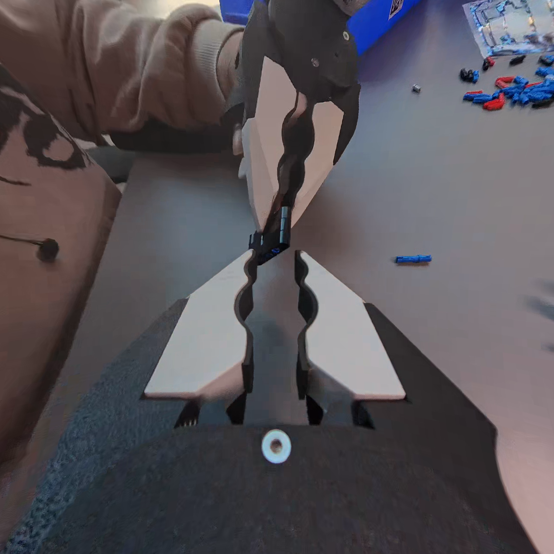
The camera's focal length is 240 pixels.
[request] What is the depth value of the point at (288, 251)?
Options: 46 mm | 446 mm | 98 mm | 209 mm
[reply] 209 mm
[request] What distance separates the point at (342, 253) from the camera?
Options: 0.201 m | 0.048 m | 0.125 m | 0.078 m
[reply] 0.201 m
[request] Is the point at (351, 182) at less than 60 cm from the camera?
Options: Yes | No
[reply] Yes
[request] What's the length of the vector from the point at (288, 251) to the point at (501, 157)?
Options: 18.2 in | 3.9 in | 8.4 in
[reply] 8.4 in
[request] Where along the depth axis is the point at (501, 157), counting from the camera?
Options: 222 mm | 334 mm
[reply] 222 mm
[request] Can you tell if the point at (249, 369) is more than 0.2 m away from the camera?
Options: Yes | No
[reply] No
